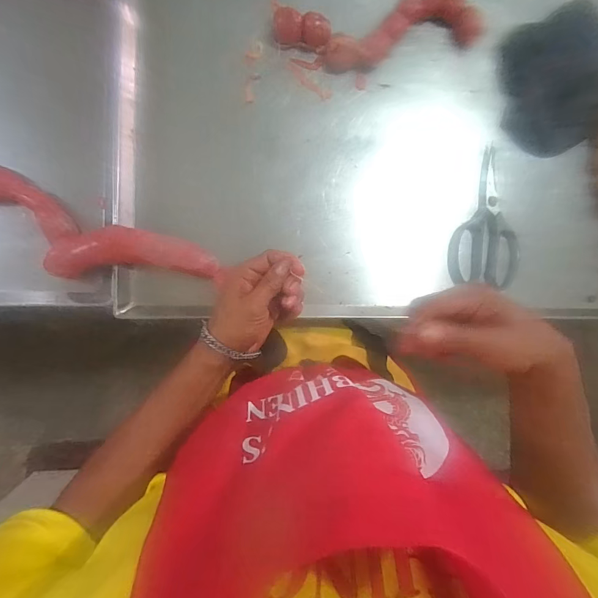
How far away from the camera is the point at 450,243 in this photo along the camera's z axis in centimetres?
49.9

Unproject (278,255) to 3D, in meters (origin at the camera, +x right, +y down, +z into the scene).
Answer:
(-0.020, -0.045, 0.368)

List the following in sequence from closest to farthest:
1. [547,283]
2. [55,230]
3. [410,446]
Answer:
[410,446] < [55,230] < [547,283]

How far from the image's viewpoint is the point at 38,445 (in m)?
1.23

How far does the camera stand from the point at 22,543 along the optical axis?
10.52 inches

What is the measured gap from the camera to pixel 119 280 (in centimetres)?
42.8

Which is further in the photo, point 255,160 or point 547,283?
point 547,283

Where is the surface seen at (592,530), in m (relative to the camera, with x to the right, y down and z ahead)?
(0.238, 0.187, 0.276)

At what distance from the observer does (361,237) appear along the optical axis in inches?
18.90

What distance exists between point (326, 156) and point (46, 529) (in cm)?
47.0

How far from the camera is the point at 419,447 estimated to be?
0.765 feet

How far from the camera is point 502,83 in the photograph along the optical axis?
501 mm

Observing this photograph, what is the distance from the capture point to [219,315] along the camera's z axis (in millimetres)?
359

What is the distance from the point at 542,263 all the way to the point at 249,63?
52.5 cm

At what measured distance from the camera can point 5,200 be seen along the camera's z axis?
416 millimetres

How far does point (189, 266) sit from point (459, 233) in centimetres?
36.9

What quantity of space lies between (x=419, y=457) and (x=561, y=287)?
1.620 ft

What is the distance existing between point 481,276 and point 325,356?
277mm

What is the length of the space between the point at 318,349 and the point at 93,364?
4.244 feet

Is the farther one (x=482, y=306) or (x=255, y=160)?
(x=255, y=160)

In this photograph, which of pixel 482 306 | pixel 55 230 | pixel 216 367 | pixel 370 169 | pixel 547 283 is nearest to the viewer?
pixel 482 306

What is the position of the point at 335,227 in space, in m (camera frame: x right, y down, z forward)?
(0.050, -0.097, 0.473)

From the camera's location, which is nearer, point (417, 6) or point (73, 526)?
point (73, 526)
